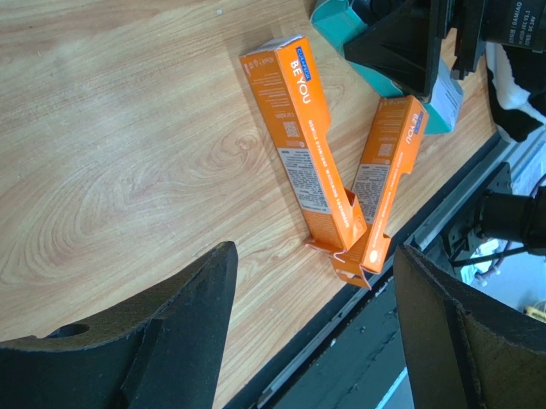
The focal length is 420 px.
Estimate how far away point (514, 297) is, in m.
0.726
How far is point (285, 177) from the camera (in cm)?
32.4
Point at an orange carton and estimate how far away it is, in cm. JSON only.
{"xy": [401, 118], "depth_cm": 37.1}
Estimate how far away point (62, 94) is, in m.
0.210
